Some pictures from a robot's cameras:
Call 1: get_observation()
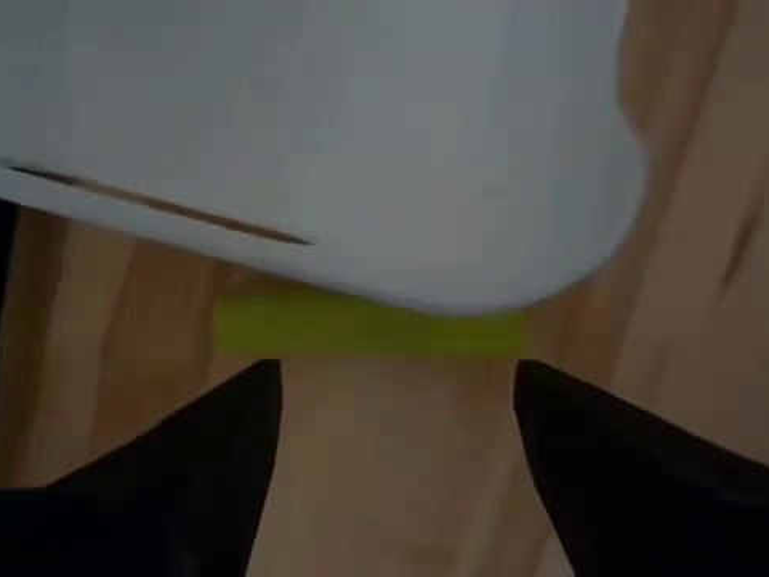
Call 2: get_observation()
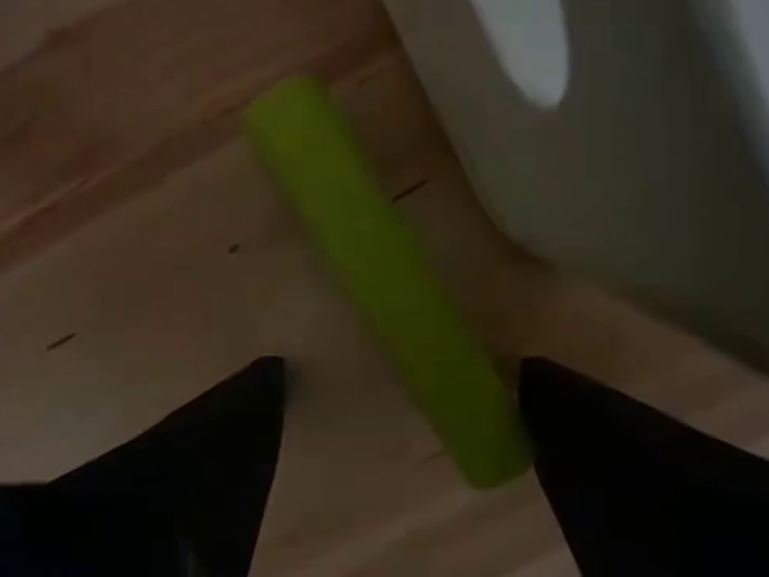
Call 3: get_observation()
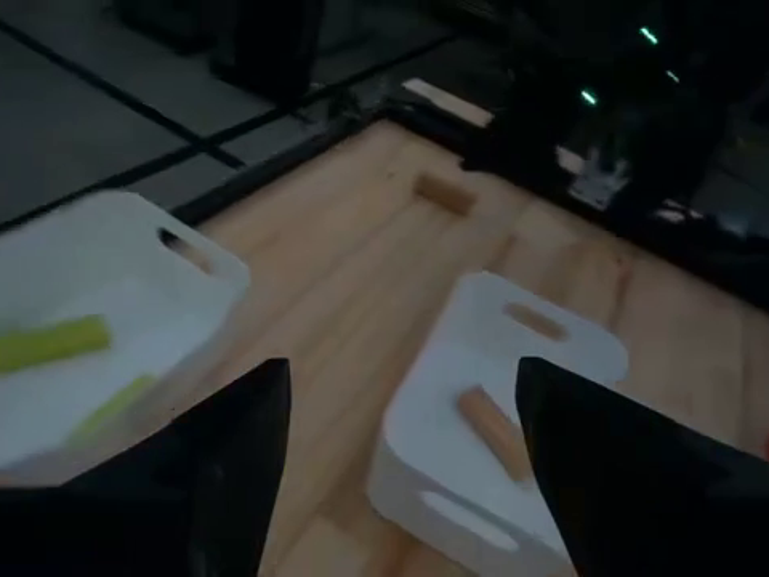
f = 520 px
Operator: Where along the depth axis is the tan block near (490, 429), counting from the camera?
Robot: 41 cm
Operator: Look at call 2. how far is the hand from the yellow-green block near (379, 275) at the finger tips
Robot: 3 cm
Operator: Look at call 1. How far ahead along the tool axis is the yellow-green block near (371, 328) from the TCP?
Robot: 3 cm
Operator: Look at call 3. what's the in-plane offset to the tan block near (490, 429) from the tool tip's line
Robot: 9 cm right and 19 cm down
